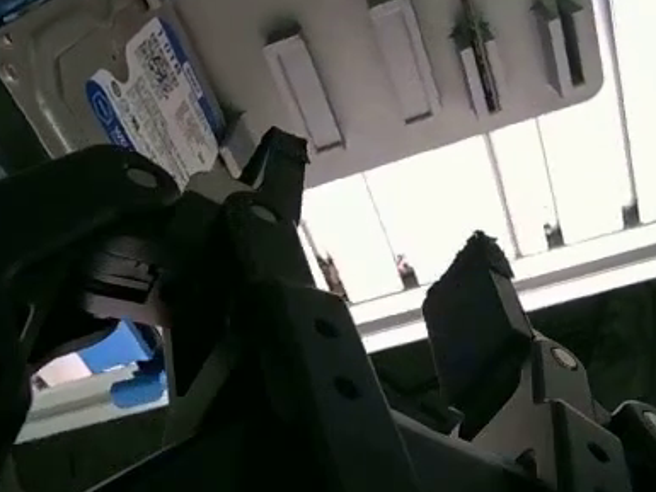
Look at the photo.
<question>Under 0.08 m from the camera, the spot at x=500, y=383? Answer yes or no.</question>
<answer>no</answer>
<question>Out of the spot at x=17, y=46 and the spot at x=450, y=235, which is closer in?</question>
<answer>the spot at x=17, y=46</answer>
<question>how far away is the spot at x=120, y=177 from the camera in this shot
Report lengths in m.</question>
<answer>approx. 0.101 m</answer>
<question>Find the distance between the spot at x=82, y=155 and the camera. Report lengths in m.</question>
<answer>approx. 0.101 m</answer>
